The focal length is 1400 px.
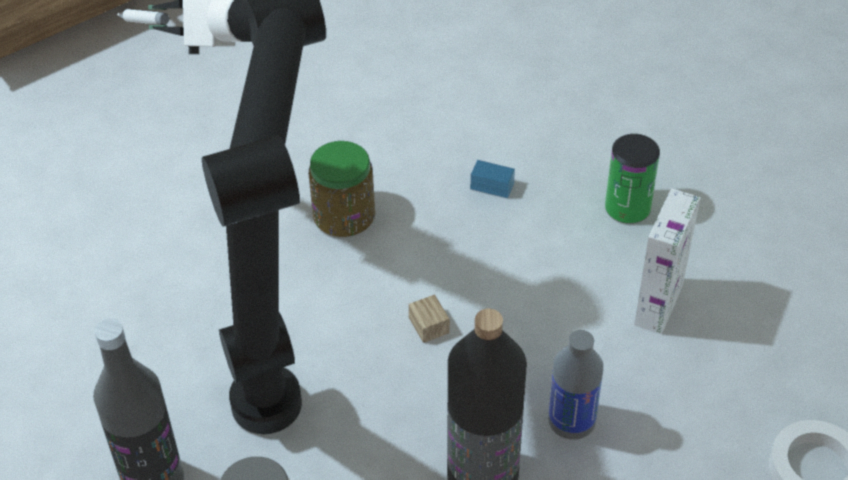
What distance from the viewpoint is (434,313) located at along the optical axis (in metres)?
1.844

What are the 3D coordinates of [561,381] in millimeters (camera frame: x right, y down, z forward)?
(165, 169, 1671)

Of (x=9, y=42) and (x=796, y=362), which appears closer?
(x=796, y=362)

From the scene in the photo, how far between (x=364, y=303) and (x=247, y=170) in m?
0.639

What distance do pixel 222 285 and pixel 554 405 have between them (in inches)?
19.79

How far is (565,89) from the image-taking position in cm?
217.4

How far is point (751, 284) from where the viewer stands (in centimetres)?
191.1

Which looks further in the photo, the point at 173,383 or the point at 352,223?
the point at 352,223

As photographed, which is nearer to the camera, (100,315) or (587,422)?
(587,422)

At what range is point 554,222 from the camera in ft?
6.531

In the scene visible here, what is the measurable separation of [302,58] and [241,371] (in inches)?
28.48

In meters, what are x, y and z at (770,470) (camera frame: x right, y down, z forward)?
(0.425, 0.283, 1.712)

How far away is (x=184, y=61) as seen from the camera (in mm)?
2228

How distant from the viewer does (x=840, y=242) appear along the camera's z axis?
1959 millimetres

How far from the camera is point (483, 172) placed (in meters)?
2.010

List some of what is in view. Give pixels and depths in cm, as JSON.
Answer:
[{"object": "can", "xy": [632, 178], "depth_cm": 191.3}, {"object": "bottle", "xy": [485, 402], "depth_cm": 152.2}]

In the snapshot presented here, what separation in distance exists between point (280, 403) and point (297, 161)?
46.0 centimetres

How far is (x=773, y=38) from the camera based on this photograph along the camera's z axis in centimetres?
224.7
